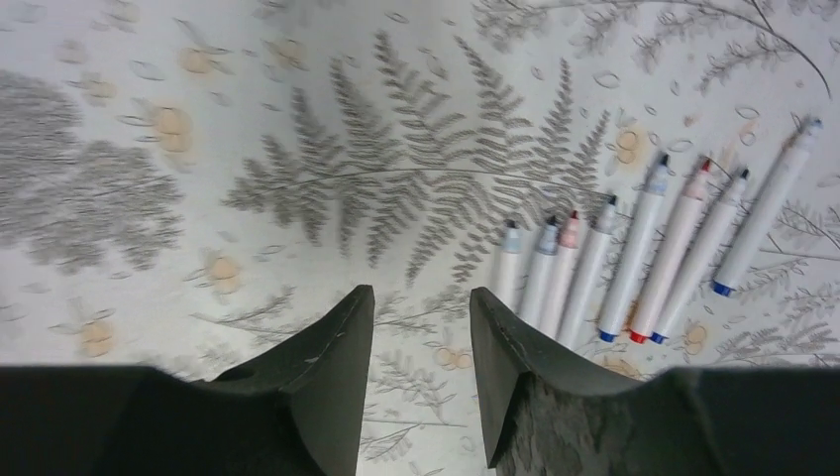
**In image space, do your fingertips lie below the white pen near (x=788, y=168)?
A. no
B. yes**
B.

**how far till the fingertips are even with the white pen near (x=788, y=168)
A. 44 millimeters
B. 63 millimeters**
B.

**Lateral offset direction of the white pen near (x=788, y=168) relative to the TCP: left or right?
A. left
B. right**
B.

